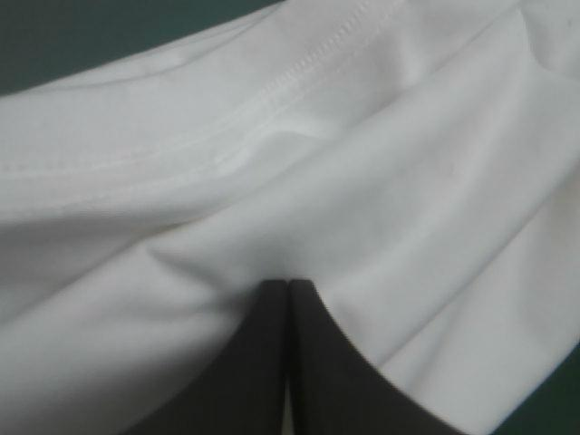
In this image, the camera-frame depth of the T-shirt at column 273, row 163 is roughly 122 millimetres.
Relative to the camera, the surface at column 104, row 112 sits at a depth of 108 millimetres.
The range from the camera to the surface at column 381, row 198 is 134 millimetres.
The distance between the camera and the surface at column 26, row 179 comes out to 97 millimetres.
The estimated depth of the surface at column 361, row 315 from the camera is 128 millimetres.
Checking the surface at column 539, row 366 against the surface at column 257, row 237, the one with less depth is the surface at column 257, row 237.
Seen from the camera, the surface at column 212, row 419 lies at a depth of 61 millimetres.
